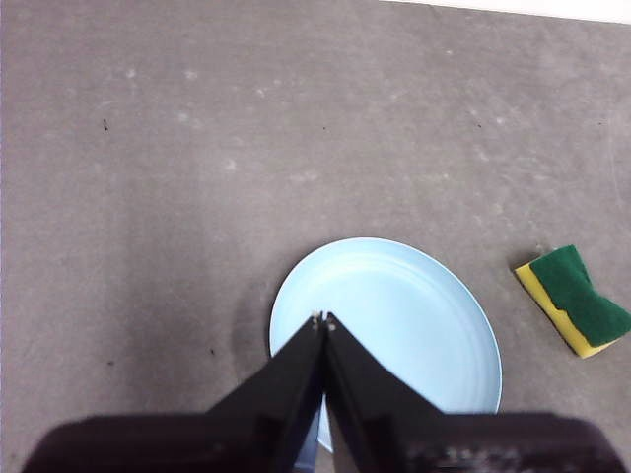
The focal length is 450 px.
Operator: Give the distance from the end effector fingertips to the plate located at column 412, row 314. Report lengths in centimetres. A rough figure will do. Reply in plain English.
Robot: 30 centimeters.
Operator: Does reaching the sponge located at column 590, row 322 mean moving the hand left or right? Reply in plain English.
Robot: I'd say right.
